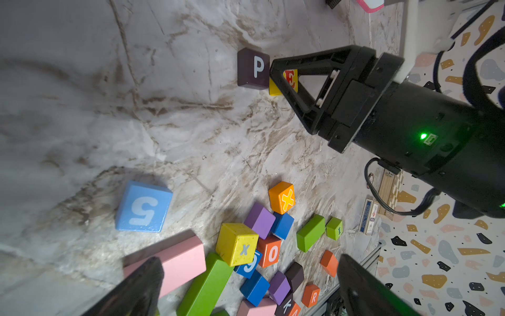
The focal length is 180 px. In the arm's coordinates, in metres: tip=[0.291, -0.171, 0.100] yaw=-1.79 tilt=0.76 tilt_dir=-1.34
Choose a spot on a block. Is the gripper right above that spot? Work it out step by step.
Block: at (142, 210)
Where the gripper would land: (185, 208)
Offset right in the picture ≈ -0.036 m
Offset up in the picture ≈ 0.014 m
Picture right, in the arm's axes = (cos(yaw), sin(yaw)) = (cos(-1.79), sin(-1.79)) = (-0.217, -0.976)
Picture up, in the arm's axes = (-sin(yaw), cos(yaw)) = (0.976, -0.217)
Move = offset right · picture right + offset up · picture up = -0.036 · (-0.217, -0.976) + 0.014 · (0.976, -0.217) = (0.021, 0.032) m
New position = tip + move = (0.291, -0.171) + (0.021, 0.032) = (0.312, -0.139) m
Distance to move = √(0.021² + 0.032²) = 0.038 m
Lined up (within 0.02 m)? 0.038 ≥ 0.02, so no
